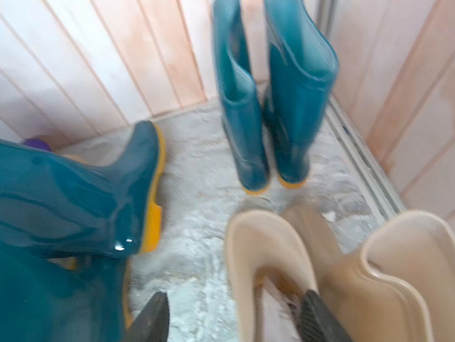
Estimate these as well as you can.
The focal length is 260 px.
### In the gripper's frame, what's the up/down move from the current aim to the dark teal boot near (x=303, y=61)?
up: 5.3 cm

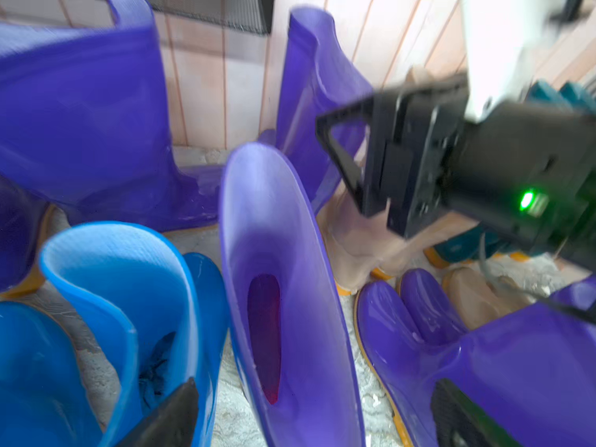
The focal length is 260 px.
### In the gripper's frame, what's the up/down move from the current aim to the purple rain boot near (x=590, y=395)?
down: 6.8 cm

